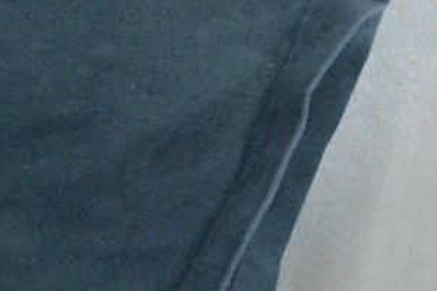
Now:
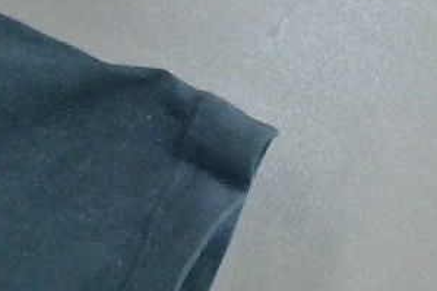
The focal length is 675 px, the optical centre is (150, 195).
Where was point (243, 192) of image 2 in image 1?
[381, 1]
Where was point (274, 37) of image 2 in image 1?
out of view
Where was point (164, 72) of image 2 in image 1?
out of view
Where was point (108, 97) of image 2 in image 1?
out of view
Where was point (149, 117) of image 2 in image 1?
out of view
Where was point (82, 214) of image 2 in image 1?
[235, 19]
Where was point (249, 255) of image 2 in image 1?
[384, 64]
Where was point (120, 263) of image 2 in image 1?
[272, 63]
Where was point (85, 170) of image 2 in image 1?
out of view
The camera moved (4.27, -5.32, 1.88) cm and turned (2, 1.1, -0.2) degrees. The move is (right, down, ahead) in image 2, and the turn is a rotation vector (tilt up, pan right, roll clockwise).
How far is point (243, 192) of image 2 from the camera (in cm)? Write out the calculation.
Same point in image 1: (381, 1)
Lens distortion: small
Corrected for the turn = (381, 1) rotated by (-2, -1.1, 0.2) degrees = (365, 28)
Shift in y = 28 − 192 = -164 px
Pixels from centre = 28 − 195 = -167 px
Depth = (focal length × move down − pixels from centre × move ahead) ÷ shift = (675 × (-5.32) − (-167) × 1.88) ÷ (-164) = (-3591 − (-313.96)) ÷ (-164) = -3277.04 ÷ (-164) = 20.0 cm
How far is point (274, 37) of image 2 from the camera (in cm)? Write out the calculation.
Same point in image 1: out of view, so can't triangulate
Depth ≈ 22.0 cm
